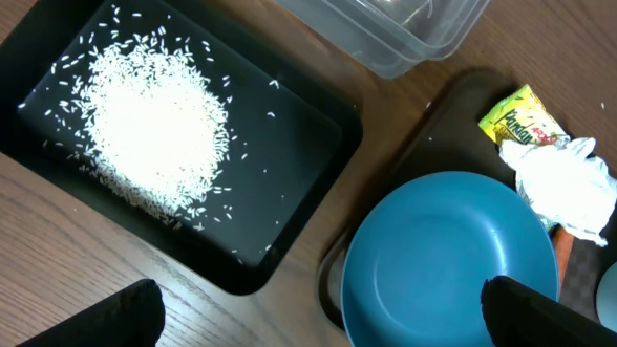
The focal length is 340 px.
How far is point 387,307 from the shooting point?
32.5 centimetres

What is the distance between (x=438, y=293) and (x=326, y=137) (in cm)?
18.9

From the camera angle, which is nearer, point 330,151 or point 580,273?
point 330,151

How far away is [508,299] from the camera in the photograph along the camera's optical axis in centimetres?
8.1

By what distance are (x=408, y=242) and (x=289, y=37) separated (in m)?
0.231

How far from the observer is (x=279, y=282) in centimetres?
31.9

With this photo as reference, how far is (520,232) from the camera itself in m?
0.313

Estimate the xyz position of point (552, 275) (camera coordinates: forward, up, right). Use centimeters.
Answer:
(29.8, -9.2, 22.1)

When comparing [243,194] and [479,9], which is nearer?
[479,9]

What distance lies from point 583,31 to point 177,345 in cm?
53.3

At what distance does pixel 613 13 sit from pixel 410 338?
0.425 meters

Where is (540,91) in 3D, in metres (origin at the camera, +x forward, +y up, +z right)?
(0.359, 0.089, 0.252)

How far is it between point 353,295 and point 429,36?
0.849 ft

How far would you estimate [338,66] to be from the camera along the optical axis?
33.4cm

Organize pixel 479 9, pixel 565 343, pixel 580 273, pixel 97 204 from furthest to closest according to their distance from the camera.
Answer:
1. pixel 580 273
2. pixel 97 204
3. pixel 479 9
4. pixel 565 343

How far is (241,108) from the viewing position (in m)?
0.321

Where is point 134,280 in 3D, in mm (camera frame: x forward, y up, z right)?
(306, -95, -155)

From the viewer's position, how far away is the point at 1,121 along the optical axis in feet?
0.967

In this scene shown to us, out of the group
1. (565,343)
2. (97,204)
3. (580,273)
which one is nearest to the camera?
(565,343)

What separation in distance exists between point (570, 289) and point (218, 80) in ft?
1.384

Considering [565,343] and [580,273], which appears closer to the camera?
[565,343]

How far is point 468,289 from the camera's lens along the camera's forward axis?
1.095ft

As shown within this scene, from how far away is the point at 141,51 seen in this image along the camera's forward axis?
31.3cm
